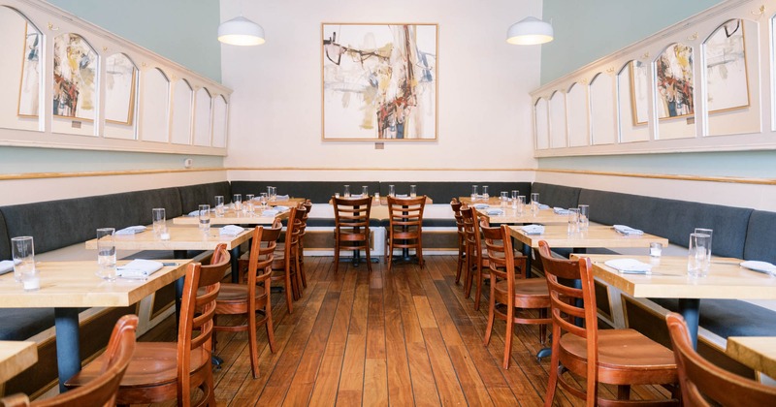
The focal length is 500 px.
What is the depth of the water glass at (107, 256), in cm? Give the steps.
Opposite edges: (105, 227), (107, 279)
Actual size ≈ 23.3 cm
Size in pixels = √((107 - 105)² + (279 - 227)²) = 52 px
Distance from the camera = focal length × actual size / size in pixels = 500 × 23.3 / 52 = 224.0 cm
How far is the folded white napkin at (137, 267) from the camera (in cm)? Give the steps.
Opposite edges: (116, 267), (162, 267)
Actual size ≈ 20.0 cm
Size in pixels = 162 - 116 = 46 px
Distance from the camera = focal length × actual size / size in pixels = 500 × 20.0 / 46 = 217.4 cm
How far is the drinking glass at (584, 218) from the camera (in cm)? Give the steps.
Opposite edges: (583, 204), (583, 229)
Actual size ≈ 18.0 cm
Size in pixels = 229 - 204 = 25 px
Distance from the camera = focal length × actual size / size in pixels = 500 × 18.0 / 25 = 360.0 cm
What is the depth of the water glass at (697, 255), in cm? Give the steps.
Opposite edges: (701, 232), (697, 277)
Actual size ≈ 20.8 cm
Size in pixels = √((701 - 697)² + (277 - 232)²) = 45 px
Distance from the camera = focal length × actual size / size in pixels = 500 × 20.8 / 45 = 231.1 cm
